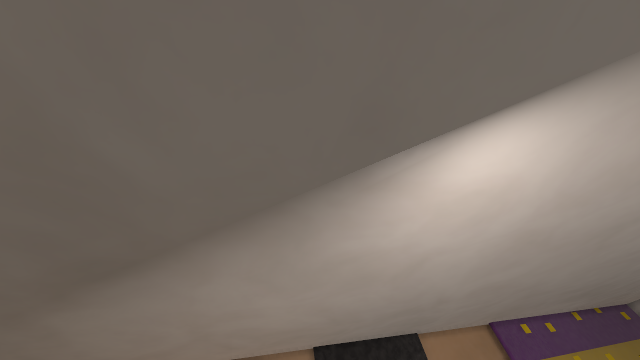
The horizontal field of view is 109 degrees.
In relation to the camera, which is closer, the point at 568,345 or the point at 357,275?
the point at 357,275

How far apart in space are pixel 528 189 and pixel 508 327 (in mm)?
1830

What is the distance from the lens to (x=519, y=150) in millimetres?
504

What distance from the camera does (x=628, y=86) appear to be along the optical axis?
43.2 centimetres

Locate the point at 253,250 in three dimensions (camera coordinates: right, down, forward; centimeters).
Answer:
(-17.4, 18.4, 60.0)

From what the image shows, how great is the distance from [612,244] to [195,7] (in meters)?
1.687

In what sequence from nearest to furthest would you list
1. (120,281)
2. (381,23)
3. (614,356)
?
(381,23), (120,281), (614,356)

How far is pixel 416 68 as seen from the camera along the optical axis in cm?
34.5

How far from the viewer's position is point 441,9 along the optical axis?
0.298 m

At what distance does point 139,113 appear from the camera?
32.5cm

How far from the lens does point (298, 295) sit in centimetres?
84.2

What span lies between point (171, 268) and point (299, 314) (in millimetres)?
594

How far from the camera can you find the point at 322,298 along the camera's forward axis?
0.898 meters

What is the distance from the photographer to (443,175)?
52.0cm

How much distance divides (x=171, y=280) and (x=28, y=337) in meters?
0.565

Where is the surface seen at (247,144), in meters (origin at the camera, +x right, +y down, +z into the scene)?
(-0.122, -0.060, 0.386)

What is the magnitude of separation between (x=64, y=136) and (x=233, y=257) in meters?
0.409

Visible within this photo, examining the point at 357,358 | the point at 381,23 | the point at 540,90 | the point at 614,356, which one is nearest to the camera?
the point at 381,23

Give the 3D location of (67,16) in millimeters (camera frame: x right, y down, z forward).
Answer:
(-271, -176, 247)

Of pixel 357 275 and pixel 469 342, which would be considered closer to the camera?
pixel 357 275

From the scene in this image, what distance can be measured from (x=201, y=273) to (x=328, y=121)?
555mm

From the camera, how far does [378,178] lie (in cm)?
49.2
